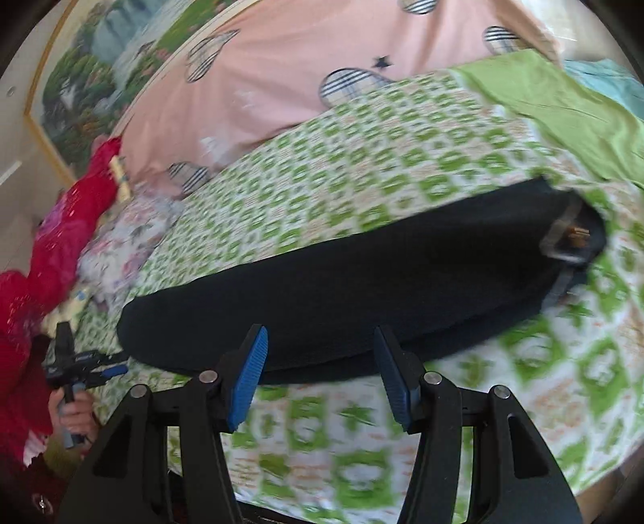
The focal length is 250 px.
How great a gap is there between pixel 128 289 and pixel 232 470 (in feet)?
2.165

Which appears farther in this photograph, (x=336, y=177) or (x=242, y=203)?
(x=242, y=203)

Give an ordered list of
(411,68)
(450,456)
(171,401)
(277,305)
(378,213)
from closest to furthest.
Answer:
(450,456)
(171,401)
(277,305)
(378,213)
(411,68)

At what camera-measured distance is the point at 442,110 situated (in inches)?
13.44

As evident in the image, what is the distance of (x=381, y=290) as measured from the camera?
0.177 m

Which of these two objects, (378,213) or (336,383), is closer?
(336,383)

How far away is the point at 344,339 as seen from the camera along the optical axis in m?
0.175

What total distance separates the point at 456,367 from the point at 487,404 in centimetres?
7.0

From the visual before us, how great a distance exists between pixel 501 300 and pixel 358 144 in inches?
15.19

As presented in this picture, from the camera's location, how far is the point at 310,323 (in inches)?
7.79

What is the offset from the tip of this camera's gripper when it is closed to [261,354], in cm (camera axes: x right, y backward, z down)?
(-2.7, 2.7, 0.3)

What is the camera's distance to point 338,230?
29.3 cm

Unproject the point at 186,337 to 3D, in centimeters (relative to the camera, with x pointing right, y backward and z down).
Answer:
(-16.9, -27.5, 9.1)

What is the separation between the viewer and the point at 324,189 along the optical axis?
1.312 ft

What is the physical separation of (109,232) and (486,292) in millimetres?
938

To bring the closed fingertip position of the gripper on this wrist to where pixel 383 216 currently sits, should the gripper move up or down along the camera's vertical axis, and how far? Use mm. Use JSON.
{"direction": "up", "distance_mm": 90}

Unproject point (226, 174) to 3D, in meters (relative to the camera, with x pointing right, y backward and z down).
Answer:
(-0.257, -0.620, -0.252)

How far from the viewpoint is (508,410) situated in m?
0.052

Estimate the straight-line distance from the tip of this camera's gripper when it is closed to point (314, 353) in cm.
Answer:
6.2

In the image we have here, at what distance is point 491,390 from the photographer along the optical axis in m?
0.063

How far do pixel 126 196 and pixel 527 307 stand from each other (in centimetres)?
104.2

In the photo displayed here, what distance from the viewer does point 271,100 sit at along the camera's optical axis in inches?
20.34

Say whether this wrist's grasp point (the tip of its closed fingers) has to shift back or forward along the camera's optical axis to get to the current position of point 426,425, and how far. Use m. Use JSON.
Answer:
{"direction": "back", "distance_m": 0.069}

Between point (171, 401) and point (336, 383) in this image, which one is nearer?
point (171, 401)

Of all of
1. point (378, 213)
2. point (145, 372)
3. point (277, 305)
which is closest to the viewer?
point (277, 305)

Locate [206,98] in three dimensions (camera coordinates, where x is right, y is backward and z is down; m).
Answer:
(-0.302, -0.501, -0.448)

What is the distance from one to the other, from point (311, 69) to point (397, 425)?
0.671 m
